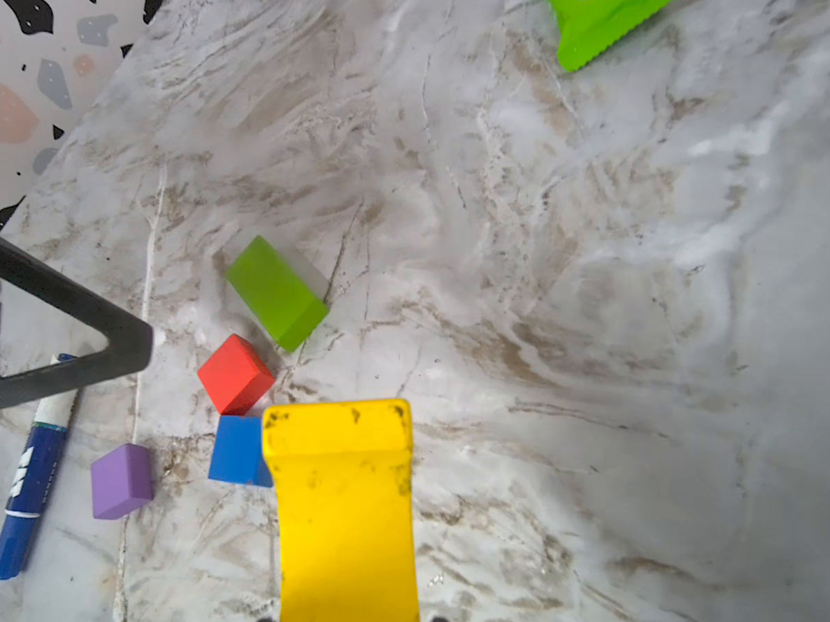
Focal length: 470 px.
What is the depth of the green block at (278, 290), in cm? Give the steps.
True span ≈ 2.9 cm
Edge pixels: (254, 313), (296, 275)
Apparent span = √((296 - 254)² + (313 - 275)²) = 57 px
Depth = focal length · true span / apparent span = 470 · 2.9 / 57 = 23.9 cm
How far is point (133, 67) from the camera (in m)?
0.410
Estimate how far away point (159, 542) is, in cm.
24.6
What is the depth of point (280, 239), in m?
0.272
